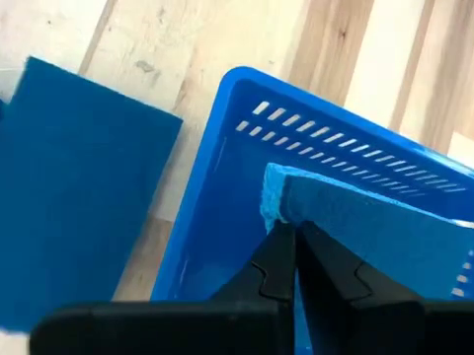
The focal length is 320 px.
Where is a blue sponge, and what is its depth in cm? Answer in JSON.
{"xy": [59, 188], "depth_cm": 13.3}
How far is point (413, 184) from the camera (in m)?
0.173
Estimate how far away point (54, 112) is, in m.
0.130
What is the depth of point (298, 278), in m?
0.090
